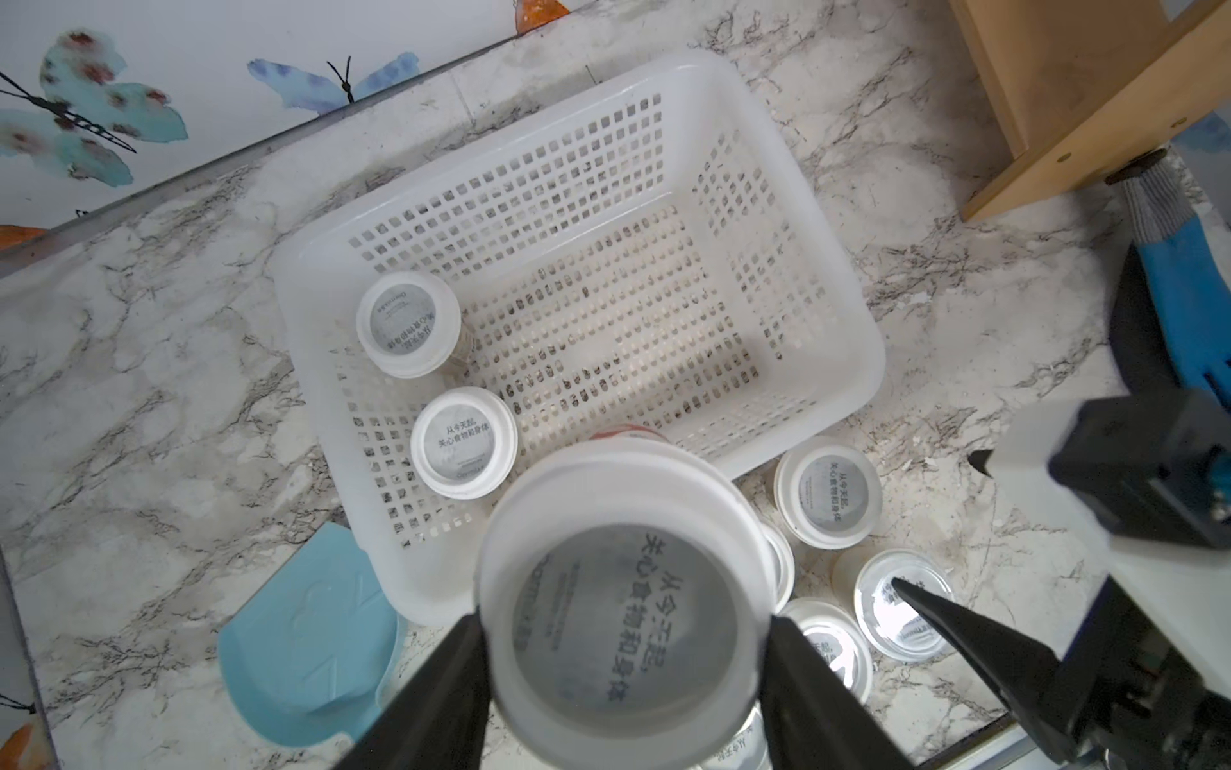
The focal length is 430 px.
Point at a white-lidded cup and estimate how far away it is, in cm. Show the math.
Pixel: (596, 621)
Opposite edges: (476, 602), (773, 602)
Apparent size = 773 − 476 = 297 px
Physical size ≈ 5.8 cm
Distance from the camera = focal length × physical size / apparent size = 430 × 5.8 / 297 = 8.4 cm
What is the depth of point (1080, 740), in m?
0.146
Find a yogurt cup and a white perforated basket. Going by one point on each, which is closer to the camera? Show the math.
Yogurt cup: at (417, 338), depth ≈ 30.4 cm
White perforated basket: at (626, 233), depth ≈ 40.0 cm
Depths: 30.4 < 40.0
Answer: yogurt cup
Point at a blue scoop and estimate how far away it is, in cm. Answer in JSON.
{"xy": [309, 645], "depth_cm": 35.0}
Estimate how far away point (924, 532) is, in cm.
36.3
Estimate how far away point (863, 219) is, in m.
0.400
